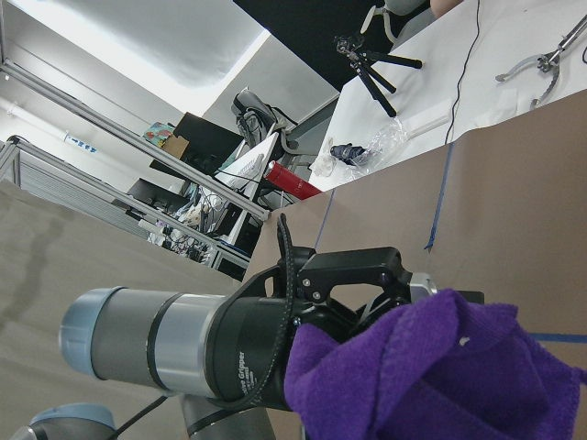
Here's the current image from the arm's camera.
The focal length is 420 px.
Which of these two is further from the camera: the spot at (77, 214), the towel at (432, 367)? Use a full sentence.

Checking the spot at (77, 214) against the towel at (432, 367), the farther from the camera turns out to be the spot at (77, 214).

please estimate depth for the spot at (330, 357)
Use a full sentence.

From the lens, the spot at (330, 357) is about 16.4 cm away.

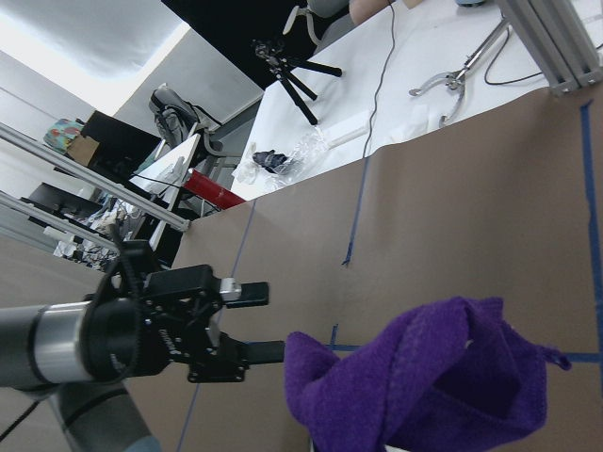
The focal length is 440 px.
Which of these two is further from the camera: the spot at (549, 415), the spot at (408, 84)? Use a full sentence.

Checking the spot at (549, 415) against the spot at (408, 84), the farther from the camera turns out to be the spot at (408, 84).

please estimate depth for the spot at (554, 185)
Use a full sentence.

From the lens, the spot at (554, 185) is about 57.7 cm away.

